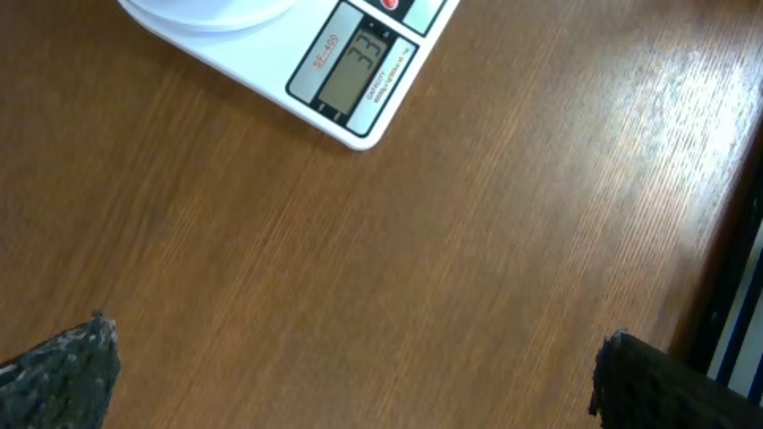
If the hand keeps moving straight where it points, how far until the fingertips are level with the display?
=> 236 mm
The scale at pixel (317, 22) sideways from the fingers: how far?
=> 28 mm to the left
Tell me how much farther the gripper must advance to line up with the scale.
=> 242 mm
